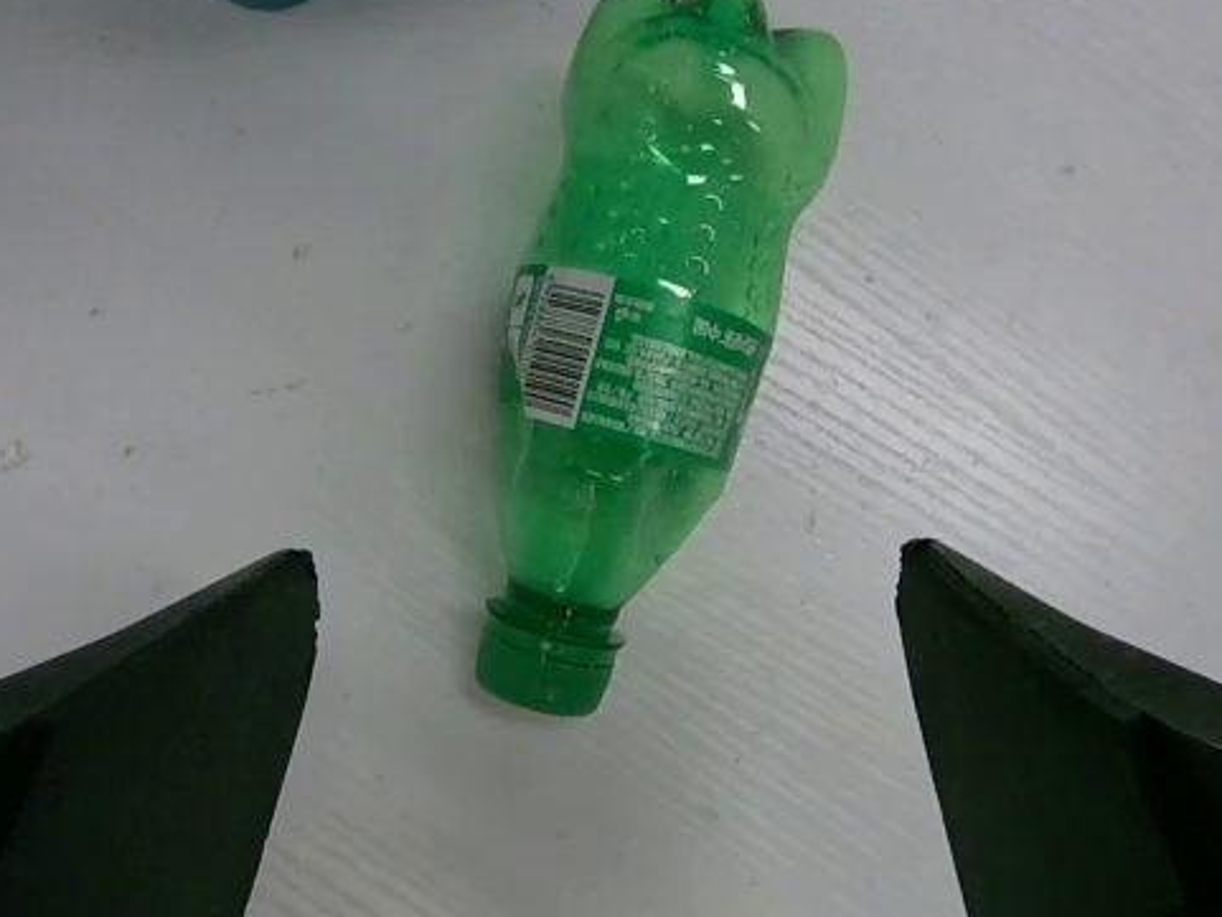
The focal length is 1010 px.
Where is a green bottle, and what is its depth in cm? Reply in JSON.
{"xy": [702, 113], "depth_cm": 19.9}
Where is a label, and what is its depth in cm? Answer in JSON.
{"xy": [623, 359], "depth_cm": 19.5}
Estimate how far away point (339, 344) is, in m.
0.249
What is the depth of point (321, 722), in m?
0.241
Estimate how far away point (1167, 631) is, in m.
0.260
